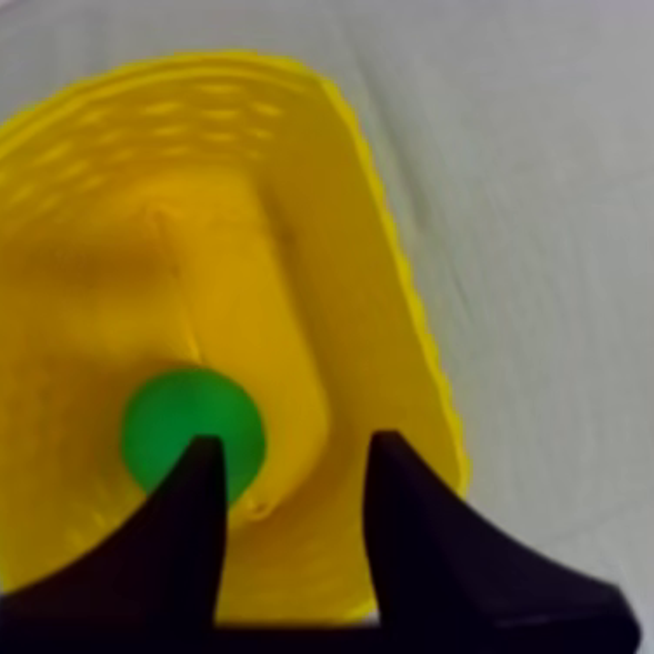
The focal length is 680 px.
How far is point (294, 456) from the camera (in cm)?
33.2
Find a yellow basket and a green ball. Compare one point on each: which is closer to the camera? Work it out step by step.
Yellow basket: pixel (153, 235), depth ≈ 32.7 cm
Green ball: pixel (190, 402), depth ≈ 28.0 cm
Compare the depths: 28.0 < 32.7
Closer: green ball
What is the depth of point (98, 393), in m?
0.317
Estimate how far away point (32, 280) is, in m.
0.301
